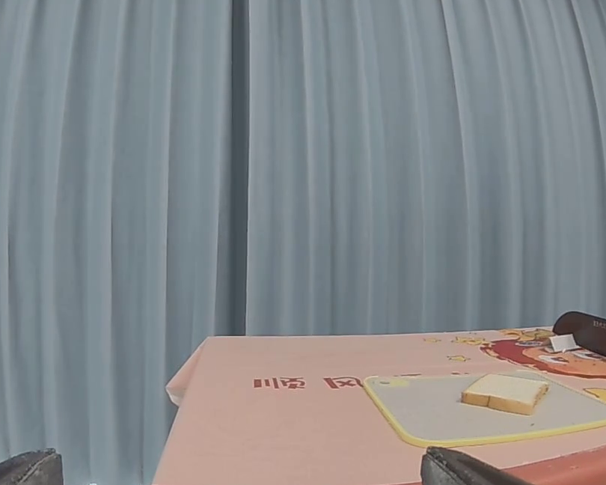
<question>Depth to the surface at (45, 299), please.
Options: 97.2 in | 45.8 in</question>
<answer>45.8 in</answer>
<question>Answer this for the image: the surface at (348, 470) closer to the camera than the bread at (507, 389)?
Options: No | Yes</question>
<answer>Yes</answer>
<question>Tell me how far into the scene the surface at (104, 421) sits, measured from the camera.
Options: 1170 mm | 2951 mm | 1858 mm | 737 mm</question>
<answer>1170 mm</answer>
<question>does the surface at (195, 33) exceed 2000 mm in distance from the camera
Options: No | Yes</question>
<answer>No</answer>
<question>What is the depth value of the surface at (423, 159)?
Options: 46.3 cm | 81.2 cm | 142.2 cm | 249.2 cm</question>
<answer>142.2 cm</answer>
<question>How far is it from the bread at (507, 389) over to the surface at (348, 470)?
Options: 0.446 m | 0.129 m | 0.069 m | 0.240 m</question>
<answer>0.240 m</answer>
